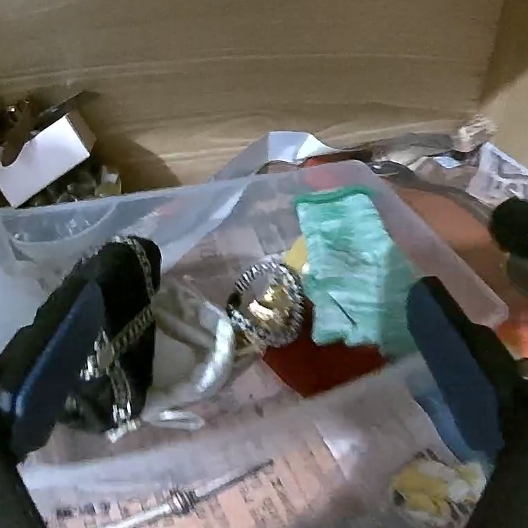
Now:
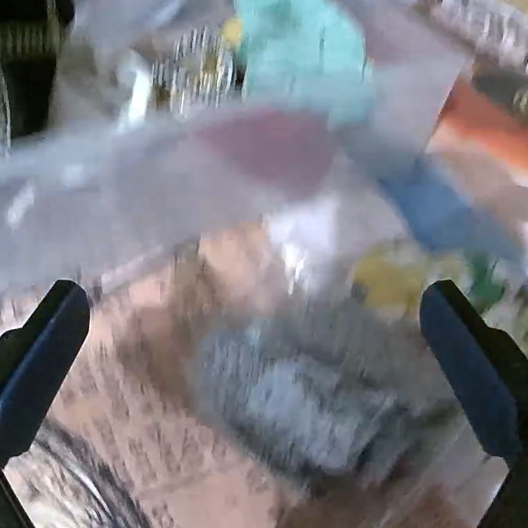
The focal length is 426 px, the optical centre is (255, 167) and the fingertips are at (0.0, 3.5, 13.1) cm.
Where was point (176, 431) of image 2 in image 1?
out of view
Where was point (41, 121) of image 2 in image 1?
[147, 381]
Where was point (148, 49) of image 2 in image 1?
[214, 253]
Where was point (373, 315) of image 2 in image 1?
[410, 517]
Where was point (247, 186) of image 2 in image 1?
[311, 411]
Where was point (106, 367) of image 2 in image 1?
out of view
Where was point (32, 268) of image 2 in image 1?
[134, 483]
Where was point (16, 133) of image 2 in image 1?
[134, 404]
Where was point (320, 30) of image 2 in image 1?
[377, 260]
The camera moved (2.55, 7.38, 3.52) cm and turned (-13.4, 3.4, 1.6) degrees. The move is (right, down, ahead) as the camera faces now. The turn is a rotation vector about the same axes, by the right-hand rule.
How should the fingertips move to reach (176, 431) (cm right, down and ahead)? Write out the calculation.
In image 1: out of view, so can't triangulate
Depth by eye ≈ 12.3 cm
Right of the camera ≈ -2.7 cm
Down from the camera ≈ 9.0 cm
Offset = (right, down, depth) − fingertips = (-2.7, 9.0, 12.3) − (0.0, 3.5, 13.1) = (-2.7, 5.5, -0.8) cm
Between the fingers? no
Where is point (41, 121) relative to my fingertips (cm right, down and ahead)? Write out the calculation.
In image 1: (147, 381)
Lens distortion: too large to triangulate
Depth by eye ≈ 14.1 cm
Right of the camera ≈ -7.8 cm
Down from the camera ≈ -1.7 cm
Offset = (right, down, depth) − fingertips = (-7.8, -1.7, 14.1) − (0.0, 3.5, 13.1) = (-7.8, -5.2, 1.0) cm
Between the fingers? no
